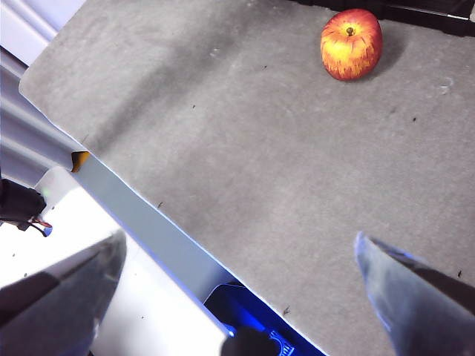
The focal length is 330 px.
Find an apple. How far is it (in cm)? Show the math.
Position in the image: (350, 44)
Endpoints: (320, 44), (382, 44)
Apparent size = 382 - 320 = 62 px
Real size ≈ 6.7 cm
Distance from the camera = focal length · real size / apparent size = 330 · 6.7 / 62 = 35.7 cm
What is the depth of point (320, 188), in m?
0.378
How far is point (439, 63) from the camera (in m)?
0.382
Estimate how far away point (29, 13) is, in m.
1.134
